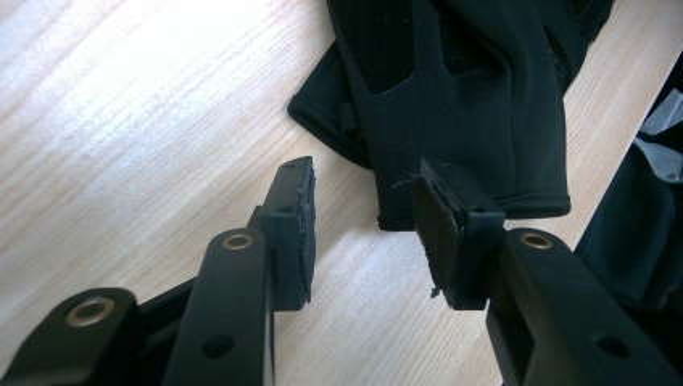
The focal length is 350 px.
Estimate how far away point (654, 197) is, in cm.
24.0
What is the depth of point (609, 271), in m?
0.207
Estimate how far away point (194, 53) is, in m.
0.133
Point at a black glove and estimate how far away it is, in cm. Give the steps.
Location: (461, 68)
Edges: (292, 114), (562, 114)
Size in pixels = 562 - 292 = 270 px
Real size ≈ 11.3 cm
Distance from the camera = focal length · real size / size in pixels = 350 · 11.3 / 270 = 14.6 cm
